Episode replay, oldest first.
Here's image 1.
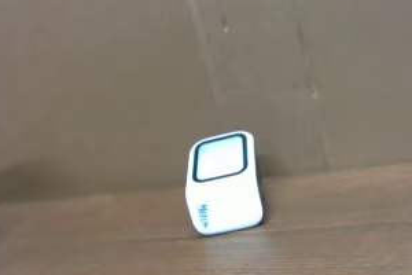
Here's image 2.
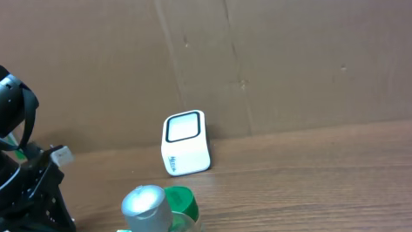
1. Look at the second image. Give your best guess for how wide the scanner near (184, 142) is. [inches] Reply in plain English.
The scanner near (184, 142) is roughly 3.6 inches across.
